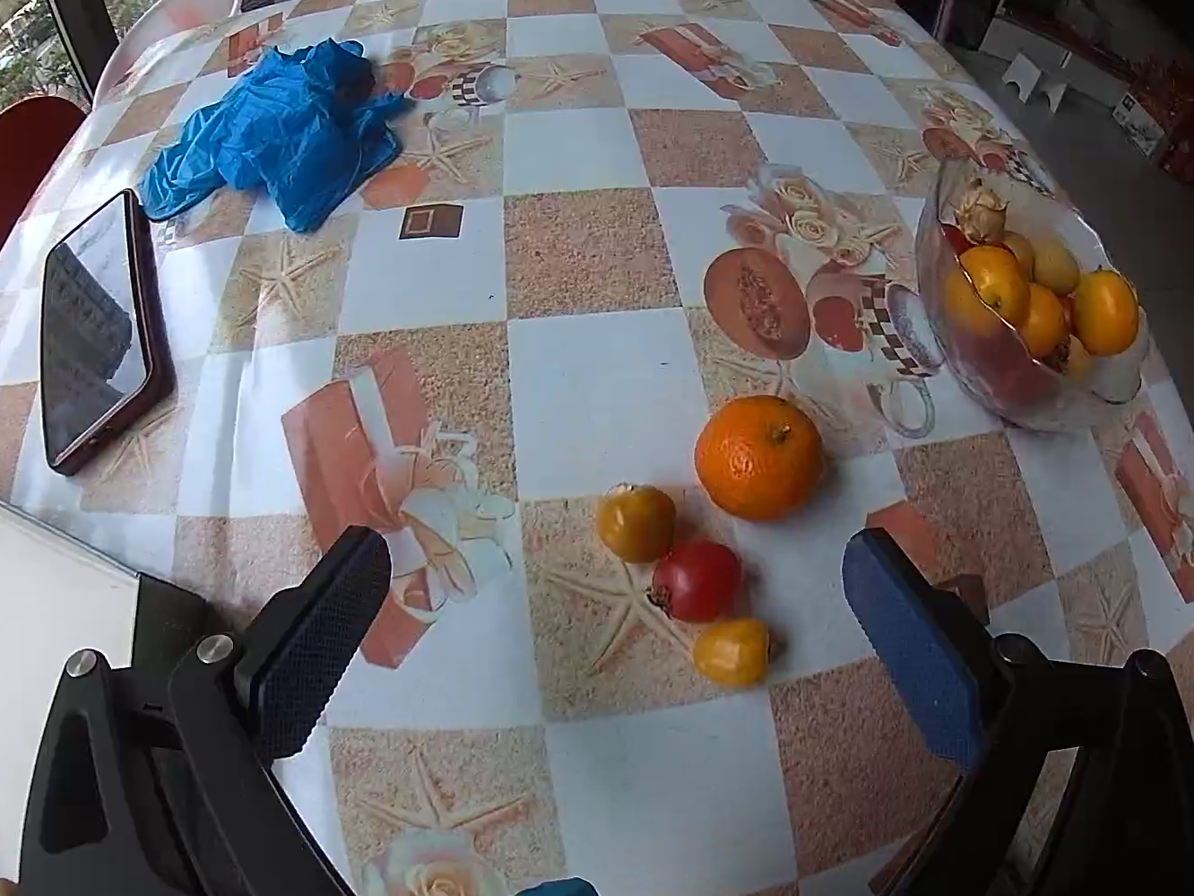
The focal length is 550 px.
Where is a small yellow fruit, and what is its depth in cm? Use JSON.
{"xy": [732, 649], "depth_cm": 12.8}
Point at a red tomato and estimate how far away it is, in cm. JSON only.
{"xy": [696, 580], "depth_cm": 13.5}
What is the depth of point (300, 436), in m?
0.164
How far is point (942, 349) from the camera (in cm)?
19.0
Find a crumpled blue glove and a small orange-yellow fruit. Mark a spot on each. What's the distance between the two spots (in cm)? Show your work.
Crumpled blue glove: pixel (289, 141), depth ≈ 20.6 cm
Small orange-yellow fruit: pixel (635, 522), depth ≈ 14.2 cm
Offset in the image plane ≈ 21.3 cm
Depth offset = 20.6 − 14.2 = 6.4 cm
Distance = √(offset in the image plane² + depth offset²) = √(21.3² + 6.4²) = 22.2 cm
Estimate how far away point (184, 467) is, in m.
0.153
